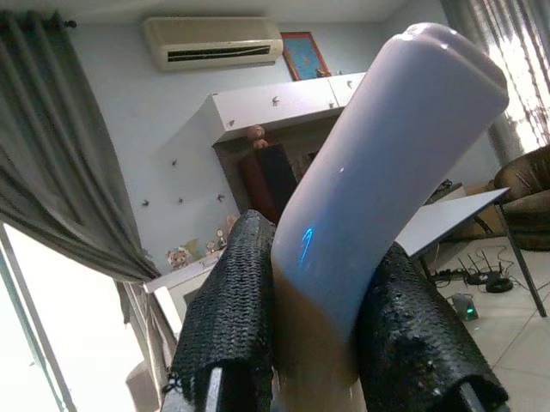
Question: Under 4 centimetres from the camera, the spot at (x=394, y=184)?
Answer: no

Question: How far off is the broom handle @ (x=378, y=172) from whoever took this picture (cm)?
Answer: roughly 6.4 centimetres

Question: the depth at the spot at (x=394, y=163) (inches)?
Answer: roughly 2.5 inches

